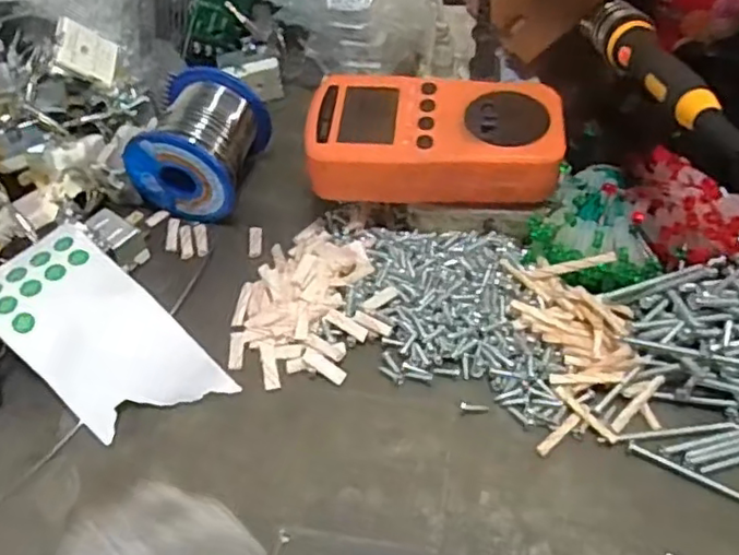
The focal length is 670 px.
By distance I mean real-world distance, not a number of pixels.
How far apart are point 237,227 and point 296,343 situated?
0.089 m

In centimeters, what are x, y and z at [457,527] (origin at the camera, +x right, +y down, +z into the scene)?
(3.8, 10.6, 28.6)

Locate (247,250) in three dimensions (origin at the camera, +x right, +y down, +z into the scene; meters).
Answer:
(-0.069, -0.015, 0.376)

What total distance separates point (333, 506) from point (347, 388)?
5.7 cm

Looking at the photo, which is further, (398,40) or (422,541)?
(398,40)

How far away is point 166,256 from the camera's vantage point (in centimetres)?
38.1

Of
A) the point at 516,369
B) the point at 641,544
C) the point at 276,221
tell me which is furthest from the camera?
the point at 276,221

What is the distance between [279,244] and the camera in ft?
1.237

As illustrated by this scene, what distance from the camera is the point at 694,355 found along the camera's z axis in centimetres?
30.0

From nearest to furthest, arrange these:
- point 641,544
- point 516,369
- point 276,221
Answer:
point 641,544
point 516,369
point 276,221

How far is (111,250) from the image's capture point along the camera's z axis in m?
0.351

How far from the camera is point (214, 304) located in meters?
0.353

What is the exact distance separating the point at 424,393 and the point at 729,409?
14.0 cm

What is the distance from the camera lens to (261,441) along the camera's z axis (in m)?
0.310

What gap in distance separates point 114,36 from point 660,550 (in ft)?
1.403

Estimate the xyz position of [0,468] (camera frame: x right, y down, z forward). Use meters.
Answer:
(-0.170, 0.088, 0.310)

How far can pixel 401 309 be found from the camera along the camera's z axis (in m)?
0.343

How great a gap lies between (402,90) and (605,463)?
0.209 metres

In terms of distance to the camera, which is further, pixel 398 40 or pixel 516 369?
pixel 398 40

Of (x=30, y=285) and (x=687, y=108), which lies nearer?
(x=687, y=108)

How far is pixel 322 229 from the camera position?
38.0cm

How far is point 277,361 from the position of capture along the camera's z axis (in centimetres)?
33.3

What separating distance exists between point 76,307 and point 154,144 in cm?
9.2
